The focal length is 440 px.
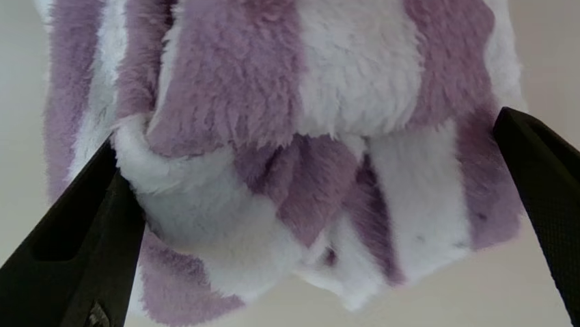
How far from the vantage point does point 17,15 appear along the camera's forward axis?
14.7 centimetres

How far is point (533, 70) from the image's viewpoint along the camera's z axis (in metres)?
0.150

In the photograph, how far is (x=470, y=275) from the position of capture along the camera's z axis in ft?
0.531

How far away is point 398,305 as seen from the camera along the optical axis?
170mm

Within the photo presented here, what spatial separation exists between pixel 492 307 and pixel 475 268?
0.71 inches

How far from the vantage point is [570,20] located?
0.138m

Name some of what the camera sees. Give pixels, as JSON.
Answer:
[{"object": "towel", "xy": [288, 48]}]

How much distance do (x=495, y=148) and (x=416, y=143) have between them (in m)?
0.023

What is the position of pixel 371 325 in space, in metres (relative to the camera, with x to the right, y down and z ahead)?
(0.032, 0.063, 0.174)

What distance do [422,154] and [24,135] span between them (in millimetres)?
142

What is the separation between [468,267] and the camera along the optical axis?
0.161 metres

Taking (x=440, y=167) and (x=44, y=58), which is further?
(x=44, y=58)

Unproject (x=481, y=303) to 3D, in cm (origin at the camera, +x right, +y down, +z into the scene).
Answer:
(7.2, 5.3, 16.5)

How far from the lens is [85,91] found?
0.380 feet

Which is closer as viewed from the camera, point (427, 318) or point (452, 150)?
point (452, 150)

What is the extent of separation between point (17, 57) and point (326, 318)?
0.148 meters

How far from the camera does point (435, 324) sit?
17.1cm
